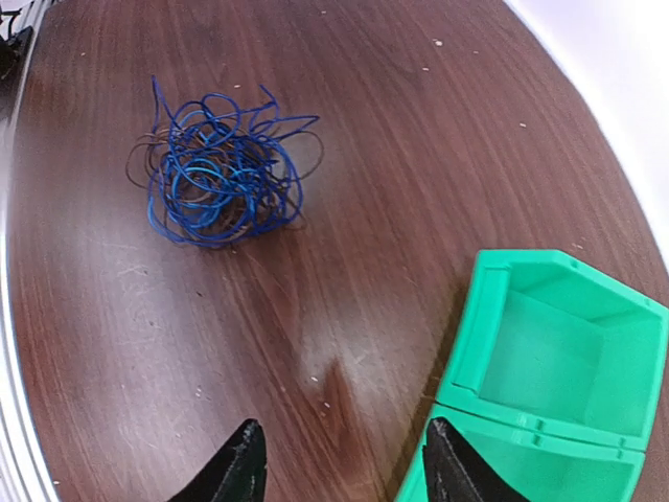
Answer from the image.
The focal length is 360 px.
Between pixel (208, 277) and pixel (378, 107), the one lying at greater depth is pixel (378, 107).
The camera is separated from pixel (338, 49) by 34.3 cm.
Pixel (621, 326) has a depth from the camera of 25.0 cm.
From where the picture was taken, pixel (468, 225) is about 29.7 cm away.
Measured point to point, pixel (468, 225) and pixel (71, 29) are 58.4 cm apart.
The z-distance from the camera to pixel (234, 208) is 28.4 cm.
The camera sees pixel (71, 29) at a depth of 34.1 cm.
